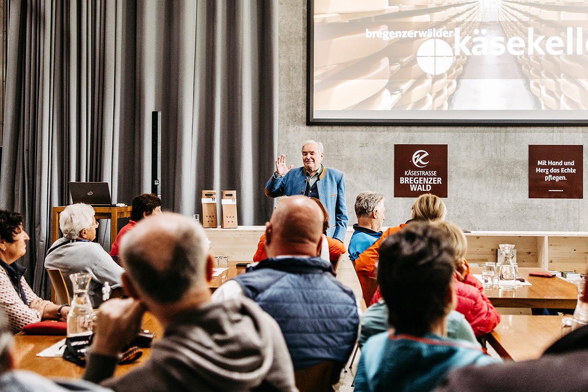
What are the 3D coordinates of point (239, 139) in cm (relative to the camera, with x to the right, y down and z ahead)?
(-58, -61, 648)

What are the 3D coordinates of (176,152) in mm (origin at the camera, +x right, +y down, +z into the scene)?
(-1271, -472, 6547)

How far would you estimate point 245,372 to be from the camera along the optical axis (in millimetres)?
1220

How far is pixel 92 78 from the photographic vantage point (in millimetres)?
6573

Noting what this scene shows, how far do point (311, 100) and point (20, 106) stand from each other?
3.17 metres

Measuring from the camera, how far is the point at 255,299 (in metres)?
1.85

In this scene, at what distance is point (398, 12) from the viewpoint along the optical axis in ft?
20.6

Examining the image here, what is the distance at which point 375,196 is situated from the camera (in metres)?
3.89

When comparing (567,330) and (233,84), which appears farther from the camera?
(233,84)

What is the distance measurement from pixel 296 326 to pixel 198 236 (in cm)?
55

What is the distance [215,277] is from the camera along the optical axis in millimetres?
3747

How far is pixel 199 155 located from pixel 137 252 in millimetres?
5316

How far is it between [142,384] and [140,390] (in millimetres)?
11

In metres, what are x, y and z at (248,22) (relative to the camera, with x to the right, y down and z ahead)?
(-0.49, -1.88, 6.44)

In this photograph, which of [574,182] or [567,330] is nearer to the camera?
[567,330]

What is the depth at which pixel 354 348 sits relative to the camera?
2056 mm

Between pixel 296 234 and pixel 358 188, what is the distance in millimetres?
4390

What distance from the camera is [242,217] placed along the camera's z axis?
254 inches

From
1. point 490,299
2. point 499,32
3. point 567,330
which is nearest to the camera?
point 567,330

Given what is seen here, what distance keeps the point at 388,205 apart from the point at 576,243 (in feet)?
6.43

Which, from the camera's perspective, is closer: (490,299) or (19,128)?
(490,299)

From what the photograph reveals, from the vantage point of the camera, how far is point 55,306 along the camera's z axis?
278cm

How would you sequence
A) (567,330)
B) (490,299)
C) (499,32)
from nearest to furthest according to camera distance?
(567,330), (490,299), (499,32)
